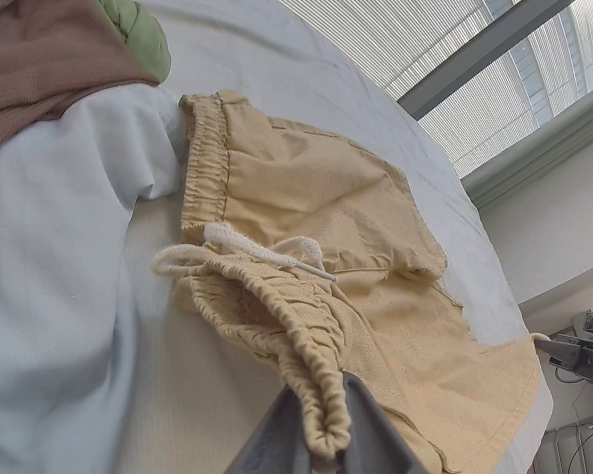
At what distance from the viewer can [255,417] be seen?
151 millimetres

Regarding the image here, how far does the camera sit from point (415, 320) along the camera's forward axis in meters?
0.309

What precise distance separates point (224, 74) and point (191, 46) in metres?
0.060

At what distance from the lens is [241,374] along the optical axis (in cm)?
16.3

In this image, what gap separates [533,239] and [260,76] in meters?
1.902

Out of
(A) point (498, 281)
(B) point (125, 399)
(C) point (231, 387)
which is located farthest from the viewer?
(A) point (498, 281)

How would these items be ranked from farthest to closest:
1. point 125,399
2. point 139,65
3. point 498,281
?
point 498,281
point 139,65
point 125,399

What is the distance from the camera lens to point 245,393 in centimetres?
15.7

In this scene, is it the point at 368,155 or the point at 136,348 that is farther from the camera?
the point at 368,155

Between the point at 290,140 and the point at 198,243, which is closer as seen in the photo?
the point at 198,243

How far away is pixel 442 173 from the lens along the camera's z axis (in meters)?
0.940

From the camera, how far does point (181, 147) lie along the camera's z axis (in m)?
0.194

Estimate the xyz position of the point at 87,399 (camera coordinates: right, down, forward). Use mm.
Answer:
(-94, 72, 95)

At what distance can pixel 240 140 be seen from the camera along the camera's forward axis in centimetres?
21.0

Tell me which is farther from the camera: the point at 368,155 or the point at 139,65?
the point at 368,155

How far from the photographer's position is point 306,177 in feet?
0.825

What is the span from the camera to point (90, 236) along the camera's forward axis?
0.387 feet

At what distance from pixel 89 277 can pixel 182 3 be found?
439 mm

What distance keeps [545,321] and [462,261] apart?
1.905m

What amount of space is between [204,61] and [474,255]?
79.5 cm

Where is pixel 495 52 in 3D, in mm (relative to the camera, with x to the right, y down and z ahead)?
(898, -852, 907)

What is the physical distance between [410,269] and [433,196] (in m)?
0.441

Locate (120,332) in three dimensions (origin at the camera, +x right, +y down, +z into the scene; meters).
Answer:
(-0.091, 0.049, 0.124)
